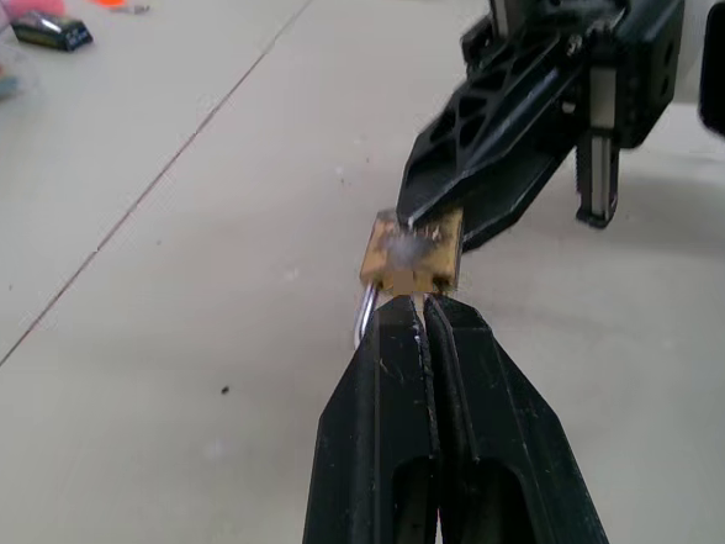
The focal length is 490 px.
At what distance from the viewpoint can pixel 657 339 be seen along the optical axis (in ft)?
0.75

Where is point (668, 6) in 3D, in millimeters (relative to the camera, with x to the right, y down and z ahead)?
(83, -72, 129)

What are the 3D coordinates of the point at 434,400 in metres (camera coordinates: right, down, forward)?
(0.011, 0.019, 0.072)

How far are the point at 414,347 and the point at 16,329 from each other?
20.9cm

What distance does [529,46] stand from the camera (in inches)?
5.54

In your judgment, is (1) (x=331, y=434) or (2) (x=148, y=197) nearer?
(1) (x=331, y=434)

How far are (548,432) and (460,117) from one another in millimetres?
95

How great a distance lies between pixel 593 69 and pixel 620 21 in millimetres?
13

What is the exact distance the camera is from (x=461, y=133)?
129 mm

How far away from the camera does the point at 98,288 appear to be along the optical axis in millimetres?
229

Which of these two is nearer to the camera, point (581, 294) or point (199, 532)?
point (199, 532)

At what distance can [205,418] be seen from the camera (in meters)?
0.19

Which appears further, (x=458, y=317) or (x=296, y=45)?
(x=296, y=45)

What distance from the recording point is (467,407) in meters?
0.06

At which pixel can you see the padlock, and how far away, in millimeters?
(411,251), 125 millimeters

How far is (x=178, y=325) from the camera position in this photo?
21.8cm

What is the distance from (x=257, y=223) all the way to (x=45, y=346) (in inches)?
4.49

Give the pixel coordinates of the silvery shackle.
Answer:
[364,322]

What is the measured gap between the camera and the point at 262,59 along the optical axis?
0.40 metres
